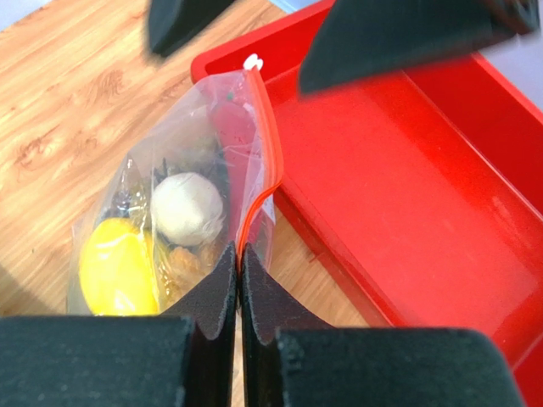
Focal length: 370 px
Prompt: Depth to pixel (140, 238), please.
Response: The z-distance from the camera to pixel (140, 238) is 21.8cm.

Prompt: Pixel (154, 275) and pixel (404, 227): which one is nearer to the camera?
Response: In the comparison between pixel (154, 275) and pixel (404, 227), the closer to the camera is pixel (154, 275).

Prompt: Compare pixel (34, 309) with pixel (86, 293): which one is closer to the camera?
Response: Of pixel (34, 309) and pixel (86, 293), nearest the camera position is pixel (86, 293).

